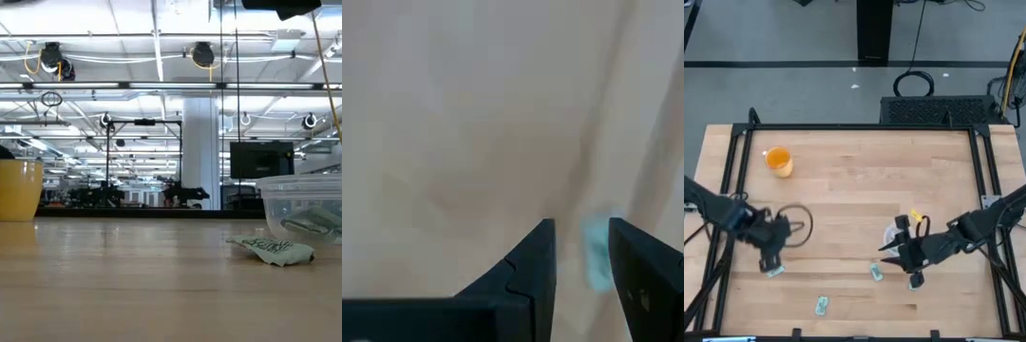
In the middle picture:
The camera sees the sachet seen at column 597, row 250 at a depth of 8.3 in.
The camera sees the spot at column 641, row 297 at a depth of 2.9 in.
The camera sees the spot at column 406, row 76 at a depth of 7.7 in.
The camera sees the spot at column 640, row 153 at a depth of 8.0 in.
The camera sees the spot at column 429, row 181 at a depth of 8.1 in.
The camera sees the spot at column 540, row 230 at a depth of 3.7 in.
